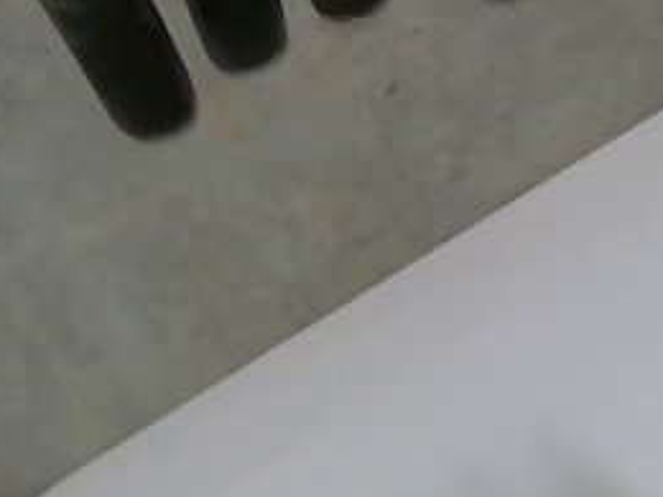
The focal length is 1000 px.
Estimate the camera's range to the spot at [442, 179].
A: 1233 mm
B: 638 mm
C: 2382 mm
B
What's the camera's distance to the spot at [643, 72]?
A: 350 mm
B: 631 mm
B
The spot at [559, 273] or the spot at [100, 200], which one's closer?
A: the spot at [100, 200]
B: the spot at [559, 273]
B
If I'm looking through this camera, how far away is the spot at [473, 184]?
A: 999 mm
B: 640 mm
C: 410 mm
B
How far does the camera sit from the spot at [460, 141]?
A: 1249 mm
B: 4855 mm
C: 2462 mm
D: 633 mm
D
